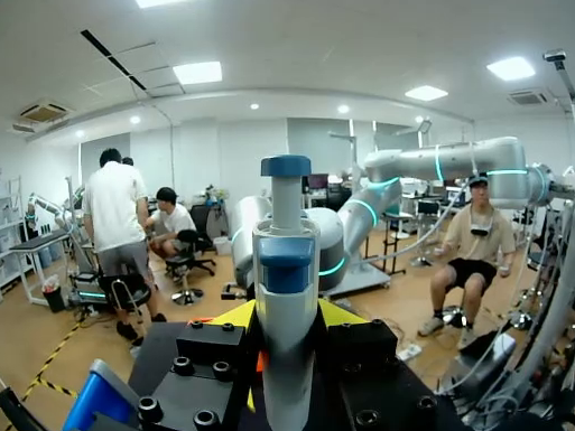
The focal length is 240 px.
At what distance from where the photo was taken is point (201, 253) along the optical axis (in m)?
3.56

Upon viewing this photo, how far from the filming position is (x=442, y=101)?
366.6 cm

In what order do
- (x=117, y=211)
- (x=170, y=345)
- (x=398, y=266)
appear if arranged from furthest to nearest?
(x=398, y=266)
(x=117, y=211)
(x=170, y=345)

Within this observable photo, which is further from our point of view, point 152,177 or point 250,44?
point 152,177

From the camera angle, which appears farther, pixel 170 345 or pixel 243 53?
pixel 243 53

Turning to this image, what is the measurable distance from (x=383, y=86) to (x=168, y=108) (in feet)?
12.26

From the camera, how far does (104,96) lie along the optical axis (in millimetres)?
2385

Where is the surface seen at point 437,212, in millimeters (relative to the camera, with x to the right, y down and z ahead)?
(2060, -40, 2804)

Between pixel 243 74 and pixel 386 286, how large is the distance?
3.24 meters

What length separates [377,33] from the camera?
1.74 m

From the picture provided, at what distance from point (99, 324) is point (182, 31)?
112.92 inches

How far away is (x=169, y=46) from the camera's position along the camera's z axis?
5.680 ft

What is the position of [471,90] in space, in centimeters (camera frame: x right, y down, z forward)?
(314.4, -212.5, 271.5)

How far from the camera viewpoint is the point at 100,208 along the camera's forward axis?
47.55 inches

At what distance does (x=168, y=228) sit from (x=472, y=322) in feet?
10.25

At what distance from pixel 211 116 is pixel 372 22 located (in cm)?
389.8

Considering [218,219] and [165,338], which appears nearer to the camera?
[165,338]

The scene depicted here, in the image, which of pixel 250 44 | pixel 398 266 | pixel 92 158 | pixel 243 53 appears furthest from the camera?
pixel 92 158

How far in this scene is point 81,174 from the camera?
4.22 meters

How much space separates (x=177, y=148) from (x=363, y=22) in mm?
4578

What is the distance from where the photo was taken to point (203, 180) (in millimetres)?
4939

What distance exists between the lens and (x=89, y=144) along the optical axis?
4.17m

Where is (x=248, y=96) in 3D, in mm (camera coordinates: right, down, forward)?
(-644, -1963, 3551)
